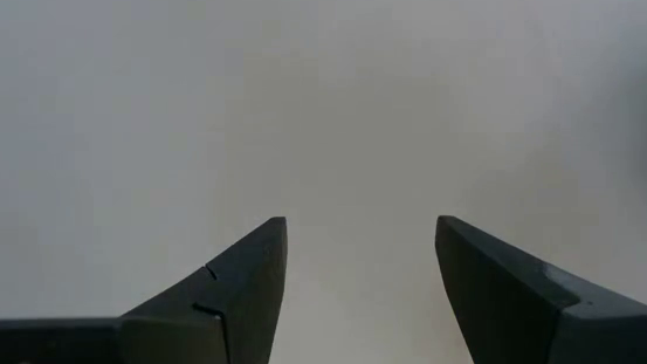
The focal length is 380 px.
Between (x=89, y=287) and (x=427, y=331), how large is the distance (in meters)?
0.182

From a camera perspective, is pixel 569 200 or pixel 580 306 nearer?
pixel 580 306

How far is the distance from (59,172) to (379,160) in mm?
166

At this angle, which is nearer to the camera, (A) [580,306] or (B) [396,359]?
(A) [580,306]

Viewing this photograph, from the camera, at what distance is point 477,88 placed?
0.197 meters

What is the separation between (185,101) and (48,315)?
0.443ft

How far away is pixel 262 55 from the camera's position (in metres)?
0.195

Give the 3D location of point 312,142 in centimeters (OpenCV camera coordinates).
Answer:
(-0.5, -2.1, 19.9)

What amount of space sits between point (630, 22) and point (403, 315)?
0.198 metres

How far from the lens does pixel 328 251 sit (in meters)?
0.204

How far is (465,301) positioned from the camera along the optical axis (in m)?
0.089

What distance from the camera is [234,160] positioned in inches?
7.86

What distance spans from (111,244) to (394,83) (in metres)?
0.170

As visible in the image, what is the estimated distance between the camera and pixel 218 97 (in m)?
0.197

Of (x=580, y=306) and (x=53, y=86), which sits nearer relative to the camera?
(x=580, y=306)

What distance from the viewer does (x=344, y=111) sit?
0.649 ft

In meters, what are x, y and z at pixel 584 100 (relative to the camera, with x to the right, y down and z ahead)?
(0.140, -0.044, 0.198)

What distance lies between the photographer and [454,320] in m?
0.207

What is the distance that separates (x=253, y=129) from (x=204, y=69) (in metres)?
0.039

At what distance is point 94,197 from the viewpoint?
201 millimetres

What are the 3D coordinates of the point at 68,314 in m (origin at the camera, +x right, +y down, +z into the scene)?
(-0.135, 0.070, 0.206)
